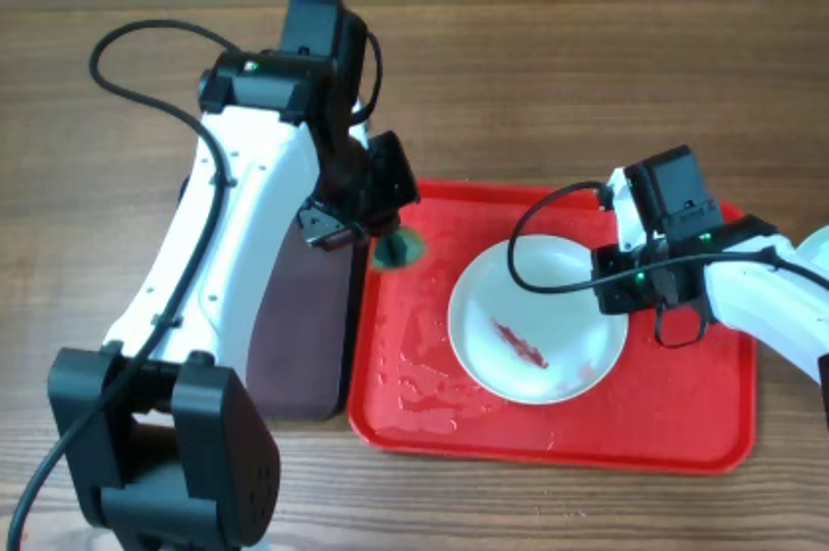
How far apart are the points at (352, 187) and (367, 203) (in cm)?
3.4
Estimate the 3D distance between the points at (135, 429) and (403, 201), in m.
0.302
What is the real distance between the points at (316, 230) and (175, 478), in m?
0.305
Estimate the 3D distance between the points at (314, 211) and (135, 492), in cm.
32.3
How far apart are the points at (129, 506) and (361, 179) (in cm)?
31.1
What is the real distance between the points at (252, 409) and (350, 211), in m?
0.273
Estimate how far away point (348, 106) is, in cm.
61.6
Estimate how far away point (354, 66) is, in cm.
66.3
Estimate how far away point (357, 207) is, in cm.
71.7
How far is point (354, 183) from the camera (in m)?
0.688
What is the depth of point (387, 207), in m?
0.734
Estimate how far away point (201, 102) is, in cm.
55.1
